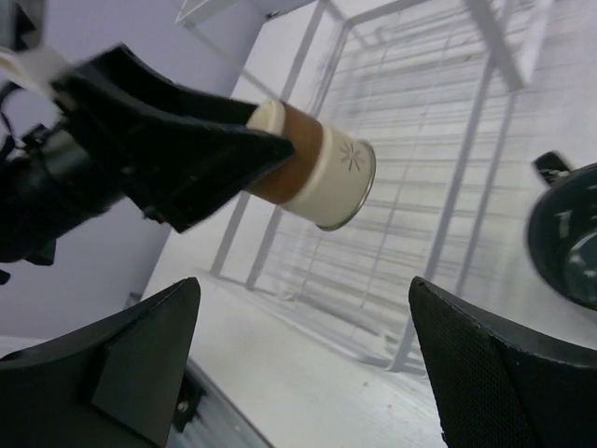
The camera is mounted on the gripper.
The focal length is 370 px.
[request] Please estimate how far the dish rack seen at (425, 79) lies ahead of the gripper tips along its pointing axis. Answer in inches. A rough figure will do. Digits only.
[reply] 14
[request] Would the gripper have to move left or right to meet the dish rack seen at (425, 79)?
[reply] right
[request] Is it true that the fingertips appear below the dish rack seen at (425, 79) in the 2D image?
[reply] yes
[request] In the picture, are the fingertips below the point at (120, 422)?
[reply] no
